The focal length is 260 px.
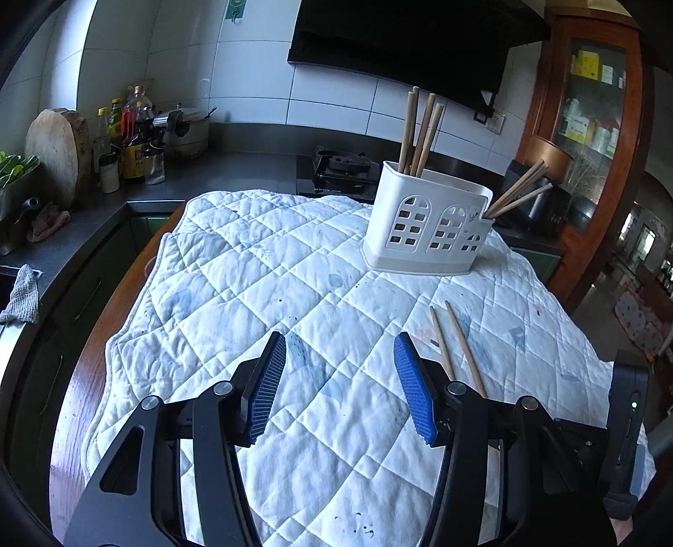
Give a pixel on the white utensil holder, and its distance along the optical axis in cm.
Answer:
[425,223], 32.5 cm

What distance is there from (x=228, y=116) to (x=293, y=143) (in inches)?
11.56

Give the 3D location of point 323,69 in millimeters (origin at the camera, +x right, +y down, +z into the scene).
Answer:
(-62, -773, 766)

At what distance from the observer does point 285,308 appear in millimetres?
277

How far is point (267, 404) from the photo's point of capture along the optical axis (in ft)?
0.26

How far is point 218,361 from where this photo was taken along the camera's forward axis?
0.682 feet

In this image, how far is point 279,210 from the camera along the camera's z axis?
459 millimetres

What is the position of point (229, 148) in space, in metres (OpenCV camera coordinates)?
(-0.432, -0.486, 0.871)

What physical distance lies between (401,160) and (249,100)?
86.0cm

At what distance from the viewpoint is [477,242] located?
369 mm

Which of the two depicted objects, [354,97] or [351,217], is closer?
[351,217]

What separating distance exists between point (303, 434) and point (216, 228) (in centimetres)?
33.6

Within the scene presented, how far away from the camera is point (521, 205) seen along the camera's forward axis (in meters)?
0.83

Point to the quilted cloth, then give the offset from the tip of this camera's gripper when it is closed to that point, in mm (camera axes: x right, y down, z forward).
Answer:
[261, 269], offset (-99, -38, 191)

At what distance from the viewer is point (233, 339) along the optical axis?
0.756ft

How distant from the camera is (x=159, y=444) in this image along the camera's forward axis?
1.84 inches

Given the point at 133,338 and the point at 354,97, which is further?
the point at 354,97

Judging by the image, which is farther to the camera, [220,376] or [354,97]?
[354,97]

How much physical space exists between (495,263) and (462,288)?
0.17 metres
